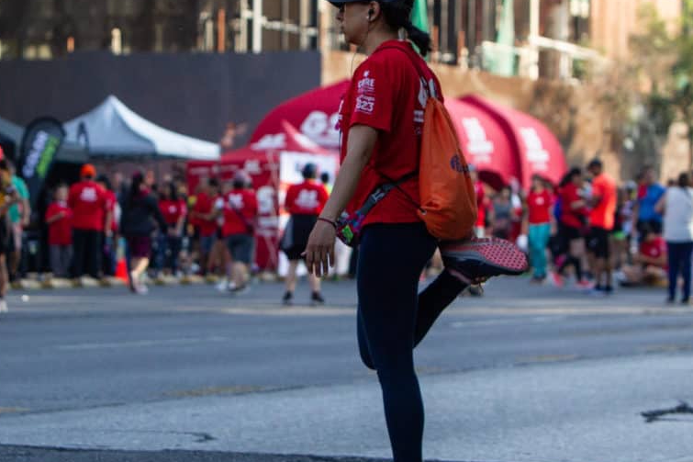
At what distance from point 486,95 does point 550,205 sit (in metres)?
23.1

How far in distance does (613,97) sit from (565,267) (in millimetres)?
30757

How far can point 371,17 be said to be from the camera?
6232 millimetres

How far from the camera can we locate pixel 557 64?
62743 mm

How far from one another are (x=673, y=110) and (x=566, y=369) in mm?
50016

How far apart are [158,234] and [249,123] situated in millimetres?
14057

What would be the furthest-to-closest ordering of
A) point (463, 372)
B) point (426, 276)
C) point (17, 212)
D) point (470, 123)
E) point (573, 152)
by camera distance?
1. point (573, 152)
2. point (470, 123)
3. point (426, 276)
4. point (17, 212)
5. point (463, 372)

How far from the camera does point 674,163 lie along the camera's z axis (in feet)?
219

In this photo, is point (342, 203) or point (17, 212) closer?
point (342, 203)

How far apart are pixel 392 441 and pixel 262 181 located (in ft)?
87.7

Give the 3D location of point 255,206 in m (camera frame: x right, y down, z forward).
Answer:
(-1.29, -0.35, 27.36)

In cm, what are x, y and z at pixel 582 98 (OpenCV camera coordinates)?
(729, -409, 5971)

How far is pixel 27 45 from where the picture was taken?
49.6 m

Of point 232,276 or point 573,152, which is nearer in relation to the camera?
point 232,276

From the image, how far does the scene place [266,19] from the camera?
49751mm

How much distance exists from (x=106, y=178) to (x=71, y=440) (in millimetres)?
20348

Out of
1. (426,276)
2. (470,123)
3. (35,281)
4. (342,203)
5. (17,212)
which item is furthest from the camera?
(470,123)

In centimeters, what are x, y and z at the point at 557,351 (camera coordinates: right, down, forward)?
(172, 98, 1576)

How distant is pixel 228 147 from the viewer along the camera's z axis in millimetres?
46220

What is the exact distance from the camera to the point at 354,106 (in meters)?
6.06

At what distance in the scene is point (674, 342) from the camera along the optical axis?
56.2 ft

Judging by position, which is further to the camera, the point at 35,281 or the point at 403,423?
the point at 35,281

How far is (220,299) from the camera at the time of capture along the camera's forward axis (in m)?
25.1
